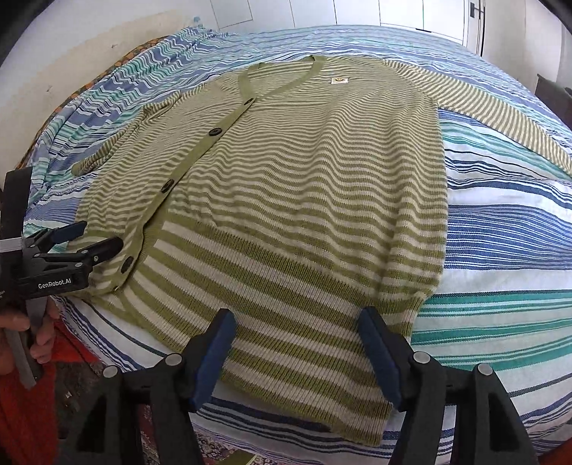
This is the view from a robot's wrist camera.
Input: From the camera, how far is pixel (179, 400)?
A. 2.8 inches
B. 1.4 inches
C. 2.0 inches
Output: C
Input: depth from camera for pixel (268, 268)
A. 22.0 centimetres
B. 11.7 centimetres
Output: B
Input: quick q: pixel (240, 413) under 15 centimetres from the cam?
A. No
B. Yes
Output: B
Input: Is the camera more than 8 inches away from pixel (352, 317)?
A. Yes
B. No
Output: B
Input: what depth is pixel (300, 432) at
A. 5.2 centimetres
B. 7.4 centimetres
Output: B
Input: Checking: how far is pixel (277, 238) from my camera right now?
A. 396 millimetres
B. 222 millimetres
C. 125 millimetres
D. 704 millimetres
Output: C
